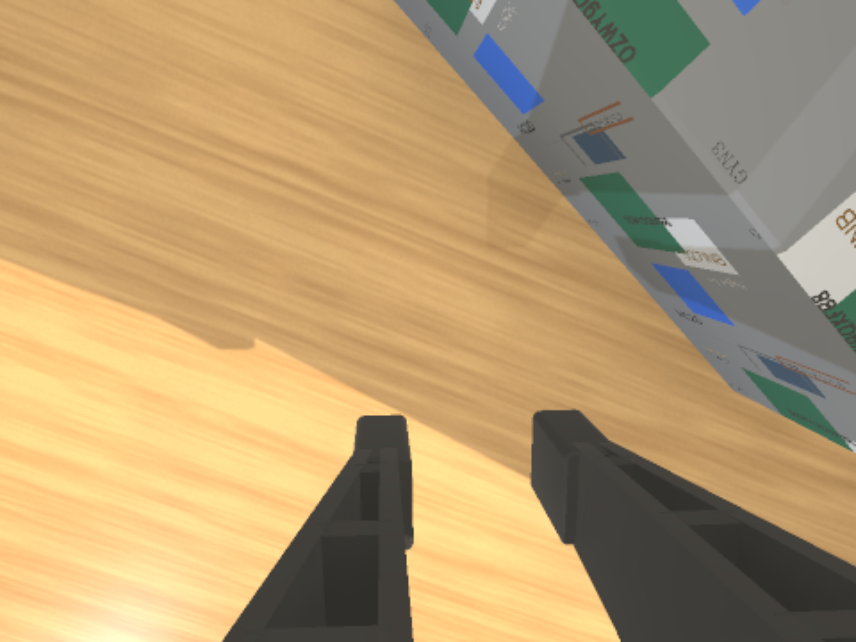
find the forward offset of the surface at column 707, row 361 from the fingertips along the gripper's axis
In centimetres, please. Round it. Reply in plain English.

Measured along the approach axis, the fingertips are short of the surface at column 707, row 361 by 3 centimetres.

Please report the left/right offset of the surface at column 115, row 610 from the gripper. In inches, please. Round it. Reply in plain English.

Laterally, the surface at column 115, row 610 lies away from the gripper tips by 4 inches left.

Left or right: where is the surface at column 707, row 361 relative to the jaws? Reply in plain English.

In this image, the surface at column 707, row 361 sits on the gripper's right.

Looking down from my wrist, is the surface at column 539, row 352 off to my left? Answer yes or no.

No.

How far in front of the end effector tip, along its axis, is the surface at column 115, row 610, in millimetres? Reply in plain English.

The remaining forward travel before the fingers are even with the surface at column 115, row 610 is 34 millimetres.

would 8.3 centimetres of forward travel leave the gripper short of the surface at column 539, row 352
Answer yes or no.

No.

